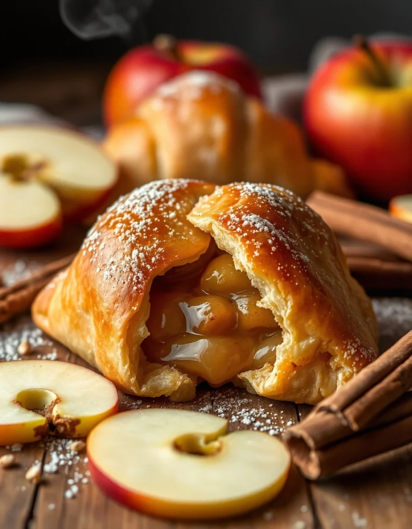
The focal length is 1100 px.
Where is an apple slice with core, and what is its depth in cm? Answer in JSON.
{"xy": [186, 464], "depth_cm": 30.6}
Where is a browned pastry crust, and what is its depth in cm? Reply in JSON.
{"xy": [255, 248], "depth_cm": 34.2}
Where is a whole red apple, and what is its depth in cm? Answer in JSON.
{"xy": [167, 67], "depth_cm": 60.4}
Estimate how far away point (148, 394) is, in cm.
35.1
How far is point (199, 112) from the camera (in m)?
0.513
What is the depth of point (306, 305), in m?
0.338
